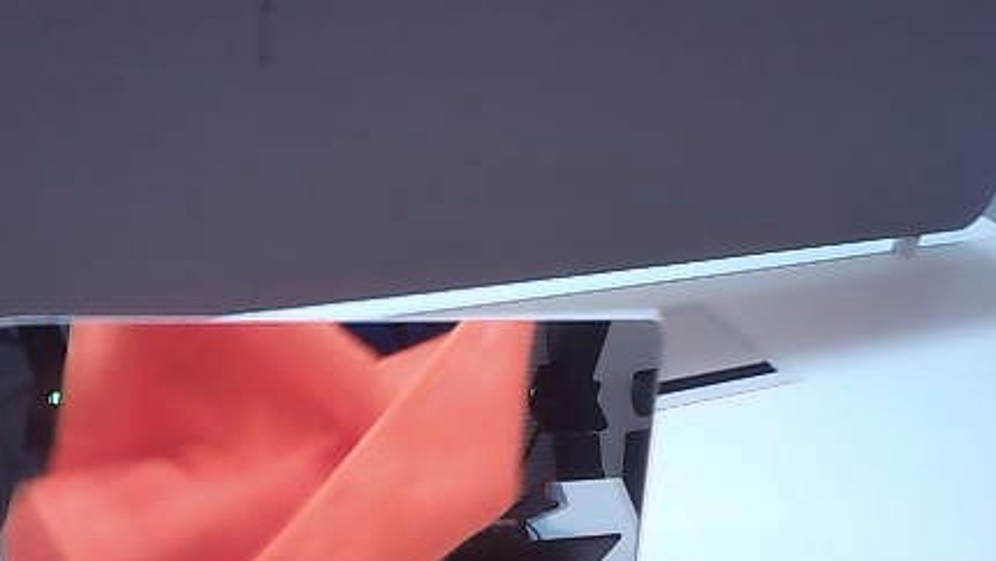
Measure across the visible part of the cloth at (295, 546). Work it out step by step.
Real size ≈ 12.6 cm
Opposite edges: (5, 548), (455, 546)
Size in the image = √((455 - 5)² + (548 - 546)²) = 450 px
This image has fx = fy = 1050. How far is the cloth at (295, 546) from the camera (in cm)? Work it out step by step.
Depth = focal length × real size / size in the image = 1050 × 12.6 / 450 = 29.4 cm
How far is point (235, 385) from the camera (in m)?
0.283
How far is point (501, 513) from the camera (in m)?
0.334
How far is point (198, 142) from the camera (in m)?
0.574
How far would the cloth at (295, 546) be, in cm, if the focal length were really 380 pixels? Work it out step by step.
Depth = focal length × real size / size in the image = 380 × 12.6 / 450 = 10.6 cm
